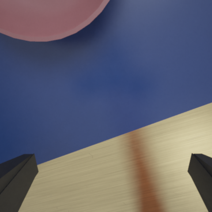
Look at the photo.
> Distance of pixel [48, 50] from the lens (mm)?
Around 140 millimeters.
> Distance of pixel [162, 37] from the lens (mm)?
Around 128 millimeters.
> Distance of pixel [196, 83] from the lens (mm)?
Around 142 millimeters.
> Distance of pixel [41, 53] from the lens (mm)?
Around 141 millimeters.
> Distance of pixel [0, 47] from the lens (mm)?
Around 142 millimeters.
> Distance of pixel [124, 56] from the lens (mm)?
Around 137 millimeters.
